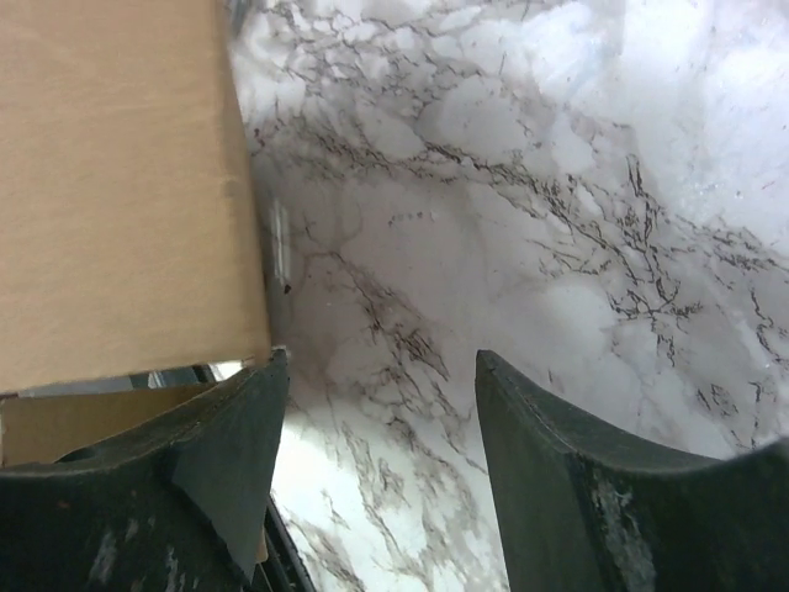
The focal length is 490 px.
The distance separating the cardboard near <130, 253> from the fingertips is 8 centimeters.
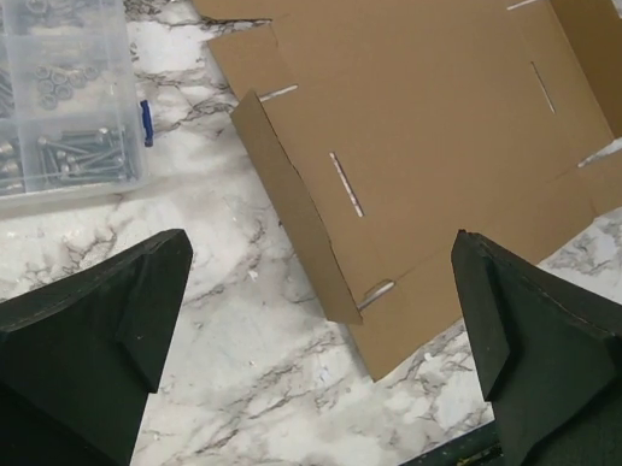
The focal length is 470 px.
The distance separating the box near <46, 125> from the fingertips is 24 centimeters.
